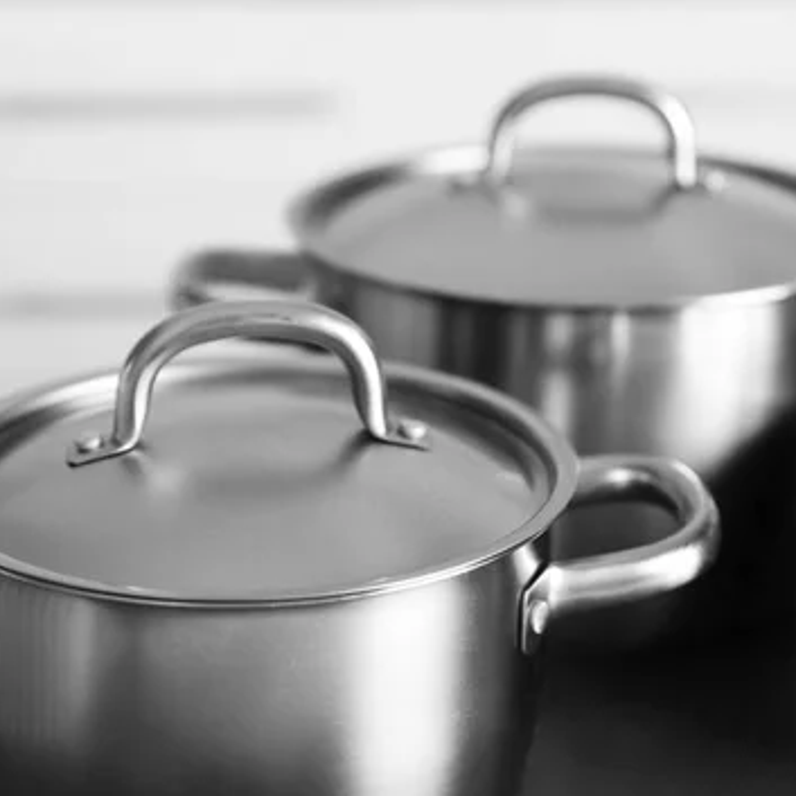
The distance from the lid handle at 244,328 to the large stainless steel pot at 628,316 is 17.8 cm.
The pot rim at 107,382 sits 102.8 cm from the camera.
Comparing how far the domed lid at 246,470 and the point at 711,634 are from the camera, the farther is the point at 711,634.
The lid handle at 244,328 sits 93.8 cm from the camera.
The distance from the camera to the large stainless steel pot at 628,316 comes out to 106.0 cm.
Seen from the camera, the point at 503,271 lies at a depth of 111.8 cm.
